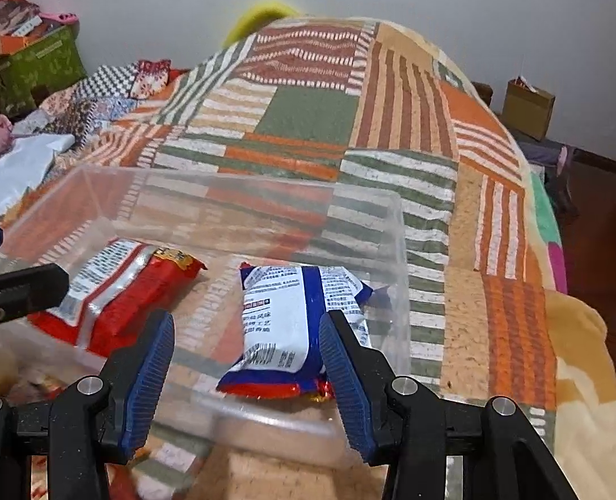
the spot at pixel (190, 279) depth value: 24 cm
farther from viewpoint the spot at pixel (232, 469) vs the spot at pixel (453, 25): The spot at pixel (453, 25)
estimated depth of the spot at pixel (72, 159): 65 cm
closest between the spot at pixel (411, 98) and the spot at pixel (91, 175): The spot at pixel (91, 175)
